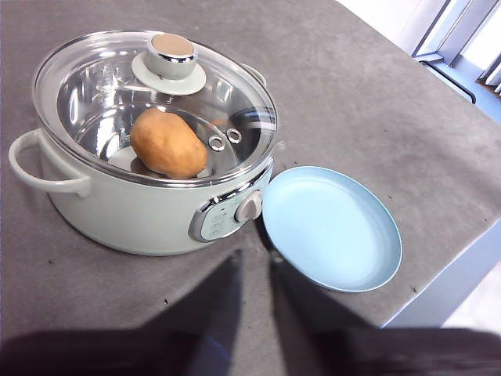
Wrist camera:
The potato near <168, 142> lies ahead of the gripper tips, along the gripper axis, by 247 mm.
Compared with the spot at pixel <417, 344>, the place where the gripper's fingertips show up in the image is higher.
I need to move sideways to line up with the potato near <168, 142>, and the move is 91 mm to the left.
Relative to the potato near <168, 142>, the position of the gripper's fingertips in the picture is lower.
